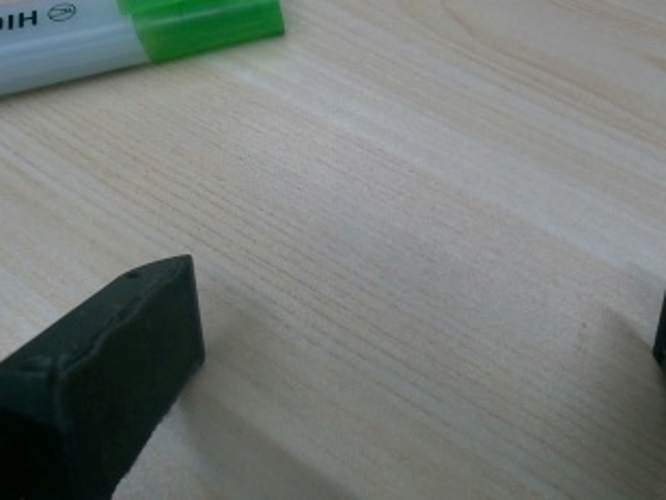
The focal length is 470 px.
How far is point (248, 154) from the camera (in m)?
0.12
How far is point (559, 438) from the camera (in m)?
0.09
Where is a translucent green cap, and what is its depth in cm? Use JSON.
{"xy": [192, 18], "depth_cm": 12.8}
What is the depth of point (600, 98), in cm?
13.0
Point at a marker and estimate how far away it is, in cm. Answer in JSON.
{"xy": [14, 48], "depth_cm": 12.1}
